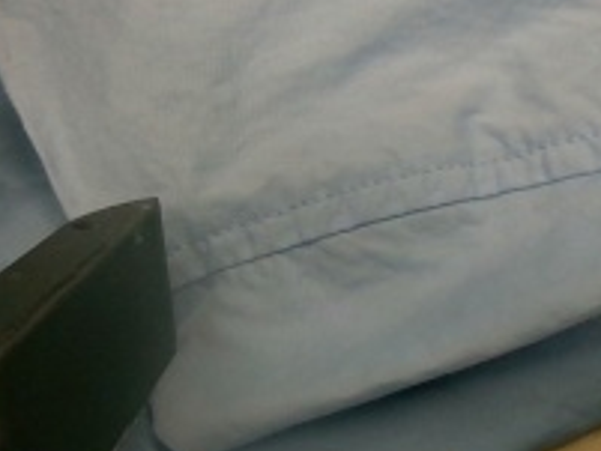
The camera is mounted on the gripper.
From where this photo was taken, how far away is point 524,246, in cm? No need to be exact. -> ~9 cm
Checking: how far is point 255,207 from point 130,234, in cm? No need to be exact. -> ~2 cm
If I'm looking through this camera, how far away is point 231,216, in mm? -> ~95 mm
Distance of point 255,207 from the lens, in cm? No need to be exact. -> ~10 cm
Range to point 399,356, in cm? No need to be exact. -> ~9 cm
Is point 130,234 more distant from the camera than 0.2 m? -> no
